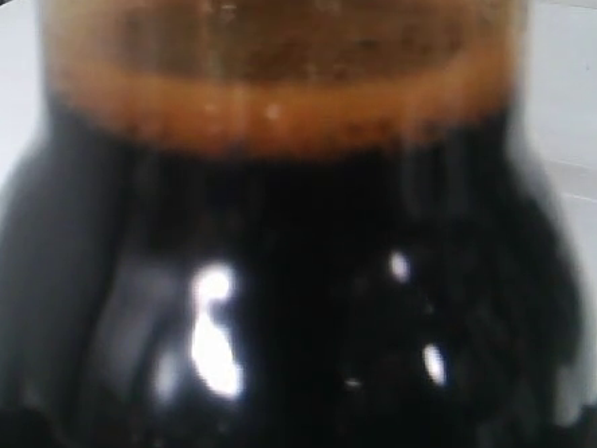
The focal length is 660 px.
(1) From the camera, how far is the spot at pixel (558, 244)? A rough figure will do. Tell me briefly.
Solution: Approximately 324 millimeters.
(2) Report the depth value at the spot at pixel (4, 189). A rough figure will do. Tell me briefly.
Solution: 350 millimeters or so.
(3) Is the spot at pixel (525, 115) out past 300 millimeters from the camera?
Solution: yep
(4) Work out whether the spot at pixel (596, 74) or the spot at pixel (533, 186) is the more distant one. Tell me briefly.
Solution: It's the spot at pixel (596, 74).
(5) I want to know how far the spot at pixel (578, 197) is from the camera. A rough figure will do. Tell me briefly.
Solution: I'd say 350 millimeters.
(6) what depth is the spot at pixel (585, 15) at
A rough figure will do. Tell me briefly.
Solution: Around 527 millimeters.
